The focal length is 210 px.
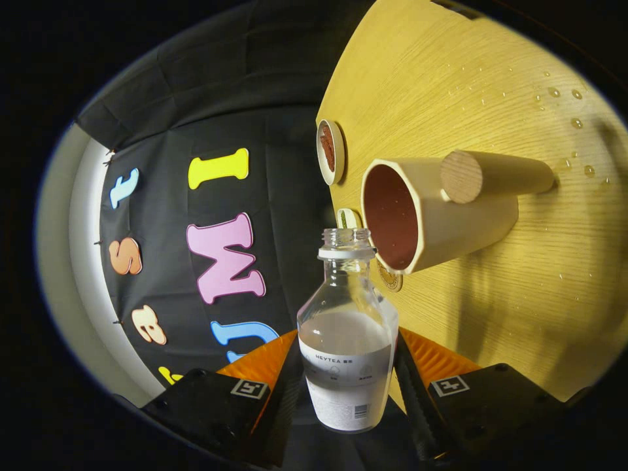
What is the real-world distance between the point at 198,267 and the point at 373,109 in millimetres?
831

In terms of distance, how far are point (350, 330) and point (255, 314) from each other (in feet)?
2.566

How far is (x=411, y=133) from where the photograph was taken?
0.736ft

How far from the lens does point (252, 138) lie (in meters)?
0.851

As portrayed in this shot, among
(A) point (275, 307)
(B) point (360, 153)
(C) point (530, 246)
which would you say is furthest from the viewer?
(A) point (275, 307)

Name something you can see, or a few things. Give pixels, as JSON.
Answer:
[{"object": "round wooden handle", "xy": [483, 175]}, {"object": "cream cup", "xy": [450, 222]}, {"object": "small pale round disc", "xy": [348, 218]}, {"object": "wooden table", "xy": [515, 314]}, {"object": "round white-rimmed coaster", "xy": [330, 152]}, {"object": "clear uncapped bottle", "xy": [347, 353]}]

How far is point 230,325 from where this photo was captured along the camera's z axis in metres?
0.752

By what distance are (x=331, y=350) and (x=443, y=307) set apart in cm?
20.2

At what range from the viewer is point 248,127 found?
0.856m

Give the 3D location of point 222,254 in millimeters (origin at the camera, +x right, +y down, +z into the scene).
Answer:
(-362, 81, 782)

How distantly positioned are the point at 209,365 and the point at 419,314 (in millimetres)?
963

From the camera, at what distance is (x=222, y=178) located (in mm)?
819

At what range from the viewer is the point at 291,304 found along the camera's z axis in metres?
0.780

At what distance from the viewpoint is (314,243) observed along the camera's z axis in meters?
0.813

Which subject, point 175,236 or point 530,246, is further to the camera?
point 175,236

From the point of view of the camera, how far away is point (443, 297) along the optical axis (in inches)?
8.43

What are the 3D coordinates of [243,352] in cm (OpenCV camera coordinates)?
(-32.3, 55.1, 74.1)

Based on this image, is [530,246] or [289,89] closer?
[530,246]
